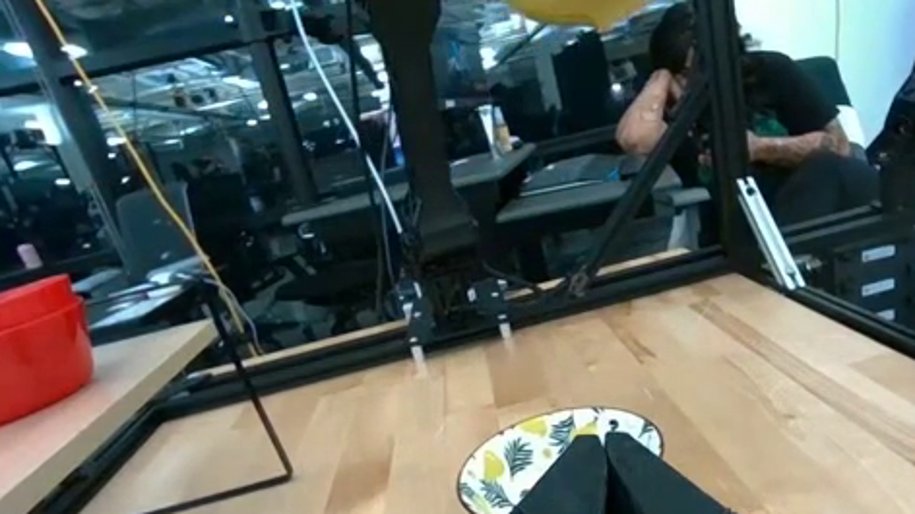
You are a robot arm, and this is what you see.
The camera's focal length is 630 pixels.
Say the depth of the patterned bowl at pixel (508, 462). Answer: 40.0 centimeters
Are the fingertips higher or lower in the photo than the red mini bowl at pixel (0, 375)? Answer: Lower
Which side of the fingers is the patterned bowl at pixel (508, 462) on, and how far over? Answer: 3.5 centimeters to the left
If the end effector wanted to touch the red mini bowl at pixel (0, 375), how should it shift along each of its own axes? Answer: 29.2 centimeters to the left / 6.5 centimeters down / 20.0 centimeters forward
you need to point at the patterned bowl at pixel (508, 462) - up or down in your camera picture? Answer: Down
